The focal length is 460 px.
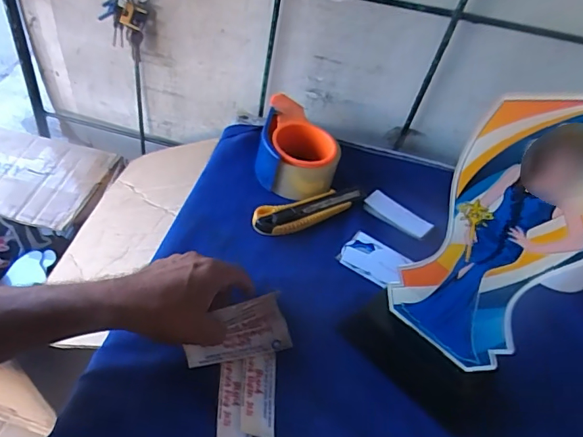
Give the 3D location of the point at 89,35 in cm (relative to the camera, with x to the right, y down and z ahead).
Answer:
(-31.9, -29.1, 68.9)

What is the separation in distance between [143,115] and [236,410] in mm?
569

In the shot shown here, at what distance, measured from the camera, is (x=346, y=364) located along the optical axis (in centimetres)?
43.6

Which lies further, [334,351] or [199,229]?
[199,229]

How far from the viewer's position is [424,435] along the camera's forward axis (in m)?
0.410

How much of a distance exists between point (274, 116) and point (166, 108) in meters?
0.260

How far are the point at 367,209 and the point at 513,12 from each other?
0.270 metres

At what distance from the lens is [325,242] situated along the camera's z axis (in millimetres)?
541

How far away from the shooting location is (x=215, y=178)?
0.587 meters

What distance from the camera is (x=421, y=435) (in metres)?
0.409

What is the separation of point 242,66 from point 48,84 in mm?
380

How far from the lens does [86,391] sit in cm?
37.9

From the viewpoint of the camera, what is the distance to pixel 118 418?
36.8cm

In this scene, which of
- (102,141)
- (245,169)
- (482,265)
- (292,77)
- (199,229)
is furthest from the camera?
(102,141)

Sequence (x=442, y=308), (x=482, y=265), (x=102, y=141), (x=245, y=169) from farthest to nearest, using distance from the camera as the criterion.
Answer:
(x=102, y=141), (x=245, y=169), (x=442, y=308), (x=482, y=265)

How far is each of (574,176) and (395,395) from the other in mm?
234

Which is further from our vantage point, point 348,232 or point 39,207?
point 39,207

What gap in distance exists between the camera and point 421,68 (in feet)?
2.046

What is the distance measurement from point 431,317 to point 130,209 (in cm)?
41.9

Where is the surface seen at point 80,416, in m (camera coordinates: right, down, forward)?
(-0.176, 0.165, 0.362)

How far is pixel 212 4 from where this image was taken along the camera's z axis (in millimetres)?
628

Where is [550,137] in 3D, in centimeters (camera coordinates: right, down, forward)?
(14.7, -4.7, 29.1)

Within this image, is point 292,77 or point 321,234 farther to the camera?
point 292,77
